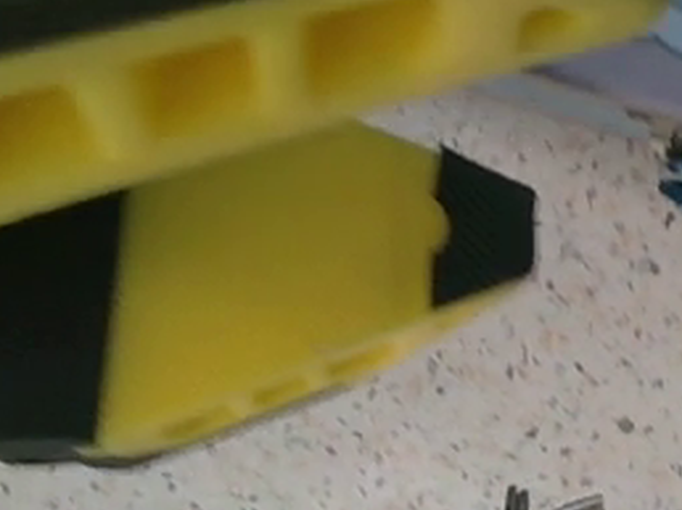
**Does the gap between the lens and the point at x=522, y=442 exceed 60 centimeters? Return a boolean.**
false

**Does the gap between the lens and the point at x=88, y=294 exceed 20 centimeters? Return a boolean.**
false

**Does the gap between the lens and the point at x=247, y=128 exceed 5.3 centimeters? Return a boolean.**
true

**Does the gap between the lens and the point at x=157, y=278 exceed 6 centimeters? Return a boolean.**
true

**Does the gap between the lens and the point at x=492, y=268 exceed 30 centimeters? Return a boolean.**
false

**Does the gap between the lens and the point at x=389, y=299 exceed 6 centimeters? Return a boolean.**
true

